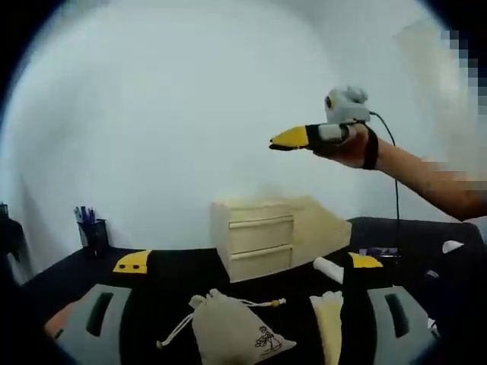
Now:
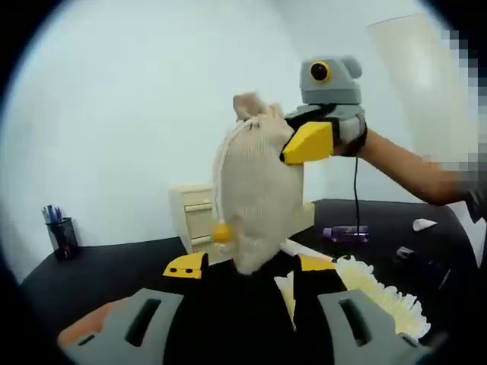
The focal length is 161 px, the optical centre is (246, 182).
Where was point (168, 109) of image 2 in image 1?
[210, 122]
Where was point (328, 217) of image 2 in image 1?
[364, 237]
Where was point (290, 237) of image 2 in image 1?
[325, 256]
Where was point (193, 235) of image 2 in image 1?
[234, 250]
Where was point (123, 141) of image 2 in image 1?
[164, 151]
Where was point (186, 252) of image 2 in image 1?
[222, 265]
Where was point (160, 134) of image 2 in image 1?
[203, 147]
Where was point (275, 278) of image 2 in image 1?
[311, 297]
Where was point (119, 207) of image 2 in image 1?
[156, 214]
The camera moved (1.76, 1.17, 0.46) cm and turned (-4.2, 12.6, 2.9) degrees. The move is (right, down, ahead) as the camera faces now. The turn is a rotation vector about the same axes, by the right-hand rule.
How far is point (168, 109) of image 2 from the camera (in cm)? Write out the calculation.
In image 1: (210, 122)
Lens distortion: too large to triangulate
Estimated depth ≈ 41.6 cm
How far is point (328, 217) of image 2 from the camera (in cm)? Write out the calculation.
In image 1: (364, 237)
Lens distortion: too large to triangulate
Estimated depth ≈ 47.6 cm
